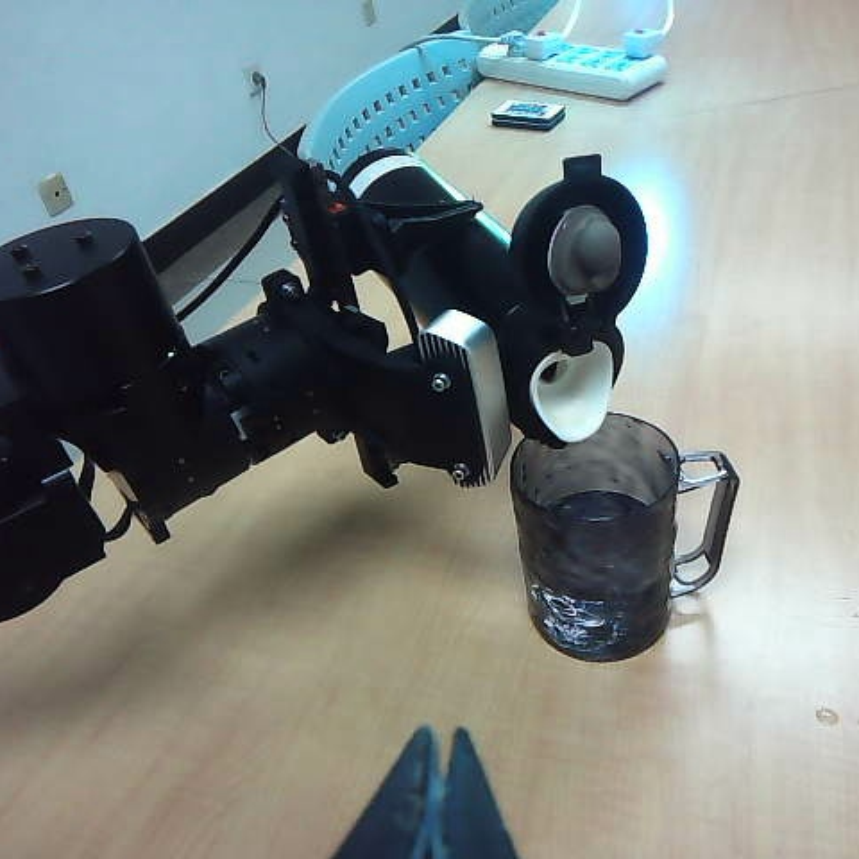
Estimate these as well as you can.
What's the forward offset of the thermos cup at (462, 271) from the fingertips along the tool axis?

In the pointing direction, the distance still to close between the jaws and the thermos cup at (462, 271) is 26.5 centimetres.

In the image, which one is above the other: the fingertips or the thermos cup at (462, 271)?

The thermos cup at (462, 271) appears above the fingertips in the image.

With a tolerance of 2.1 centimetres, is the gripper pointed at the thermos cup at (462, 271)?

yes

